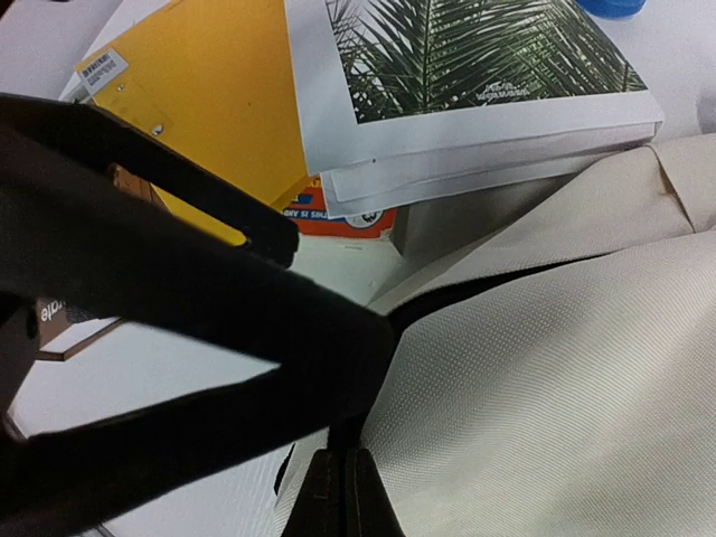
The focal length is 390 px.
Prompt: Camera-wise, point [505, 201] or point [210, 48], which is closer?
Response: Point [505, 201].

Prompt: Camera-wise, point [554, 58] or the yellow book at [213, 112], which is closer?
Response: Point [554, 58].

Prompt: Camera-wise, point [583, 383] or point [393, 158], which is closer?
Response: Point [583, 383].

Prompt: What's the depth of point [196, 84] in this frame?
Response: About 24 cm.

